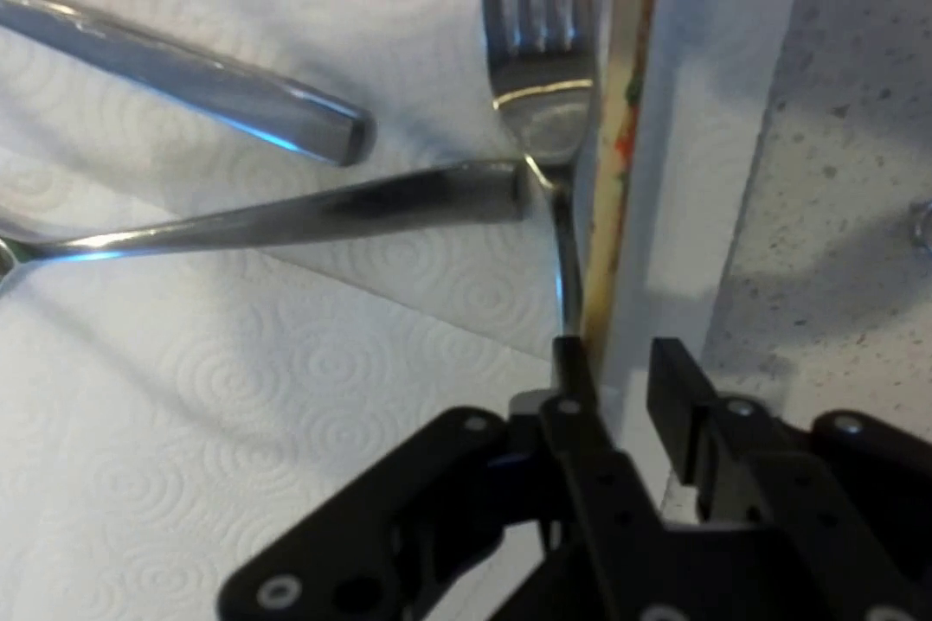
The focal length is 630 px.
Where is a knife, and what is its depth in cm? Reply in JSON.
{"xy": [202, 90], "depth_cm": 15.2}
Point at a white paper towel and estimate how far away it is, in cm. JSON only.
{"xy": [305, 414], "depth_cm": 20.2}
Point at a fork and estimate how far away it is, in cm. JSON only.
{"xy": [544, 127], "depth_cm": 16.1}
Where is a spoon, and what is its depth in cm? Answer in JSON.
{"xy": [290, 218], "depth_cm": 17.0}
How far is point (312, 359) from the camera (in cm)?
19.4
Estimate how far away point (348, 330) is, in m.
0.19
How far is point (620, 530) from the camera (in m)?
0.09
